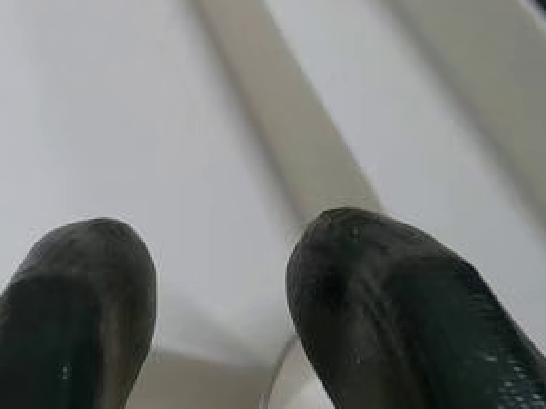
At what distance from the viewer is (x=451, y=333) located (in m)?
0.069

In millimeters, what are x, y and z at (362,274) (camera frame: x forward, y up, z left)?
(81, -7, -9)

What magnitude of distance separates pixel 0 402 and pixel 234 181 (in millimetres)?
124

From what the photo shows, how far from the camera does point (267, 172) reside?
18.3 centimetres

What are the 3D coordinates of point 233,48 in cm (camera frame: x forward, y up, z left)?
(19.8, 3.9, 1.0)

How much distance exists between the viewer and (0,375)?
6.2cm

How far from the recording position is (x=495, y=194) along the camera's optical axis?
0.590 ft

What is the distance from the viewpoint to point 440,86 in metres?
0.201

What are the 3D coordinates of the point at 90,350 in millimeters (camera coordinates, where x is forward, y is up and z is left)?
(66, -13, 16)

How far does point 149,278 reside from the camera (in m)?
0.094

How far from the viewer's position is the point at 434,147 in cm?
18.7

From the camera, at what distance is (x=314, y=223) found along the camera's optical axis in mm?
100

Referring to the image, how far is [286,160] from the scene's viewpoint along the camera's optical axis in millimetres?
183
